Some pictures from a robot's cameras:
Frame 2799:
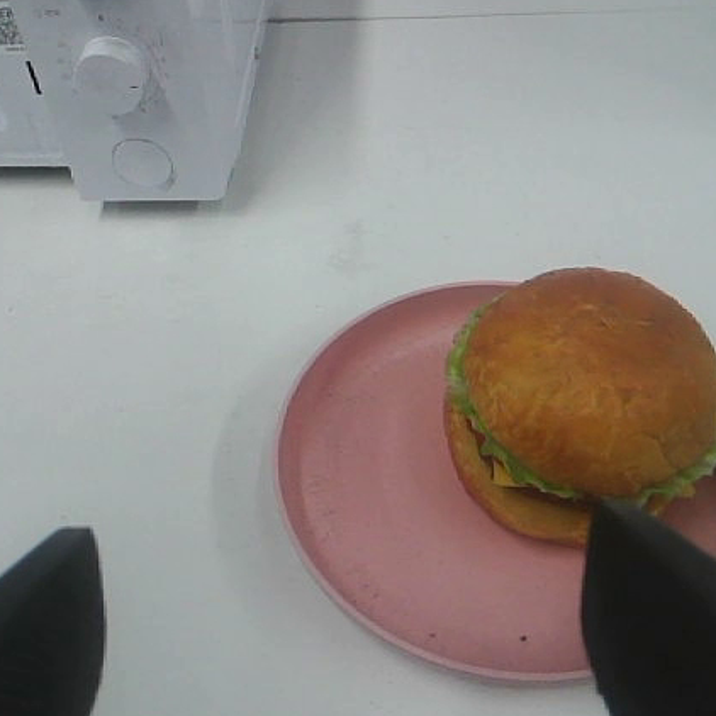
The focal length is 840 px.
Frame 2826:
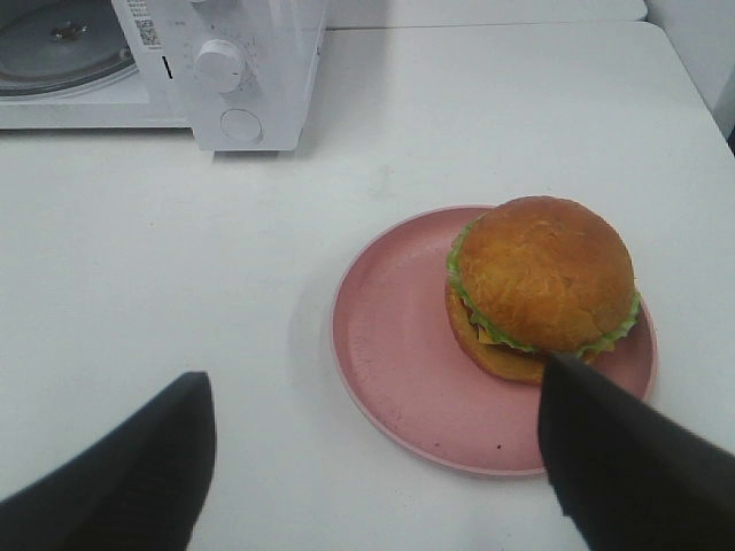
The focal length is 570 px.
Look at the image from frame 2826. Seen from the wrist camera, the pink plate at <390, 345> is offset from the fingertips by 2.2 centimetres to the right.
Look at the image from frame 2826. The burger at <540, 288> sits 22.6 centimetres from the gripper's fingertips.
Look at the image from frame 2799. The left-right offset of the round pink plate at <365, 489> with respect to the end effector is 2.3 centimetres to the right.
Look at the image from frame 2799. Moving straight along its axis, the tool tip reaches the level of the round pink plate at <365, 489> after 25.6 centimetres.
